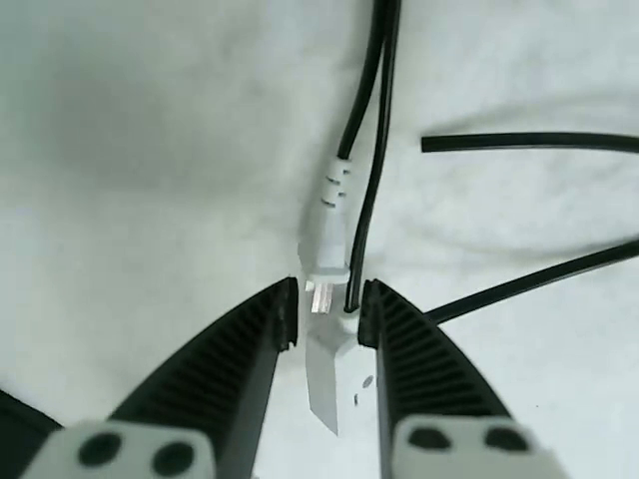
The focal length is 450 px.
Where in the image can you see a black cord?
(364, 79)

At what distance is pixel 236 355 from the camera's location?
0.10 meters

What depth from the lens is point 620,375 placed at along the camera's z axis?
0.19m

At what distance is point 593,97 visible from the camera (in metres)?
0.13

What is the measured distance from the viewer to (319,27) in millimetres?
125

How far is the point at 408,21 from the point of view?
12.3 cm

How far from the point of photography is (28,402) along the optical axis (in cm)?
22.5

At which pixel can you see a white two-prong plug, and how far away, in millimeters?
[327,236], 151 millimeters

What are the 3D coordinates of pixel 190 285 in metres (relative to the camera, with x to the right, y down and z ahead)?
(-0.048, 0.020, 0.177)

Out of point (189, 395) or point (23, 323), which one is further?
point (23, 323)

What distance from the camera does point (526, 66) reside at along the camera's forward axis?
127 millimetres

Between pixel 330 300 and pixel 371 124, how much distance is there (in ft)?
0.22

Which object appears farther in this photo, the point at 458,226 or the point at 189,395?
the point at 458,226

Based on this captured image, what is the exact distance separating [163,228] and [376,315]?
0.09 meters

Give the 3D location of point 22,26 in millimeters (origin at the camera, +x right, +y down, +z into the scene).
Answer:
(-83, -59, 128)

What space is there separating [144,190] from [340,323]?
0.278 feet

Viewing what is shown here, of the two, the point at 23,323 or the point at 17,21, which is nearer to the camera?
the point at 17,21

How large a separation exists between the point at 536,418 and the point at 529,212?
0.371 ft

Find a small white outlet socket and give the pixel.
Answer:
(329,389)

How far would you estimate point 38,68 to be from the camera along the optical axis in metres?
0.13
